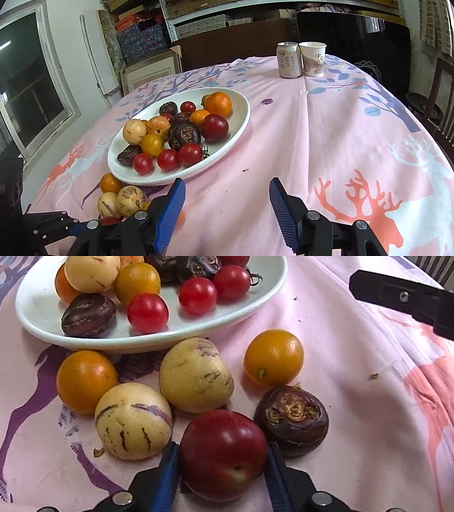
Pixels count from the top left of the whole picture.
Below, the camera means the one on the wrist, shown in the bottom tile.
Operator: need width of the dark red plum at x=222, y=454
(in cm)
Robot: 3.7 cm.
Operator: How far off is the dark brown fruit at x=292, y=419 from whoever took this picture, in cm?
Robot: 12.8 cm.
